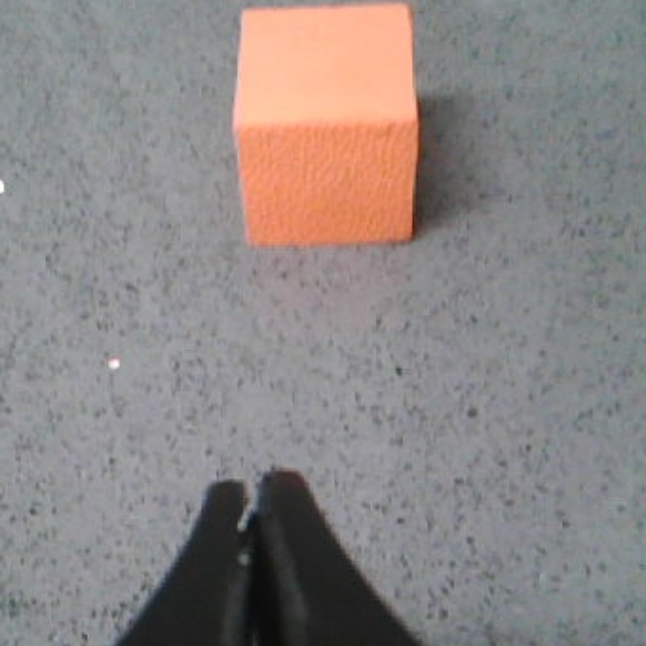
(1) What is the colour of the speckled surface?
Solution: Grey with dark specks
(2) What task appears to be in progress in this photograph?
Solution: A gripper appears to be approaching a block, possibly in order to pick it up.
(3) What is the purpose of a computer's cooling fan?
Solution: It moves air through the computer to carry heat away from its components.
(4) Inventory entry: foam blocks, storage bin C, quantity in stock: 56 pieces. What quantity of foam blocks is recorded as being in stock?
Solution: 56 pieces
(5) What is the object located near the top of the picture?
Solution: It is a cube-shaped block with a textured front face.
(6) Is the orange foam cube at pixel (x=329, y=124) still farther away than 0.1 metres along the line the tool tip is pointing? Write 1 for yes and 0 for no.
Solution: 1
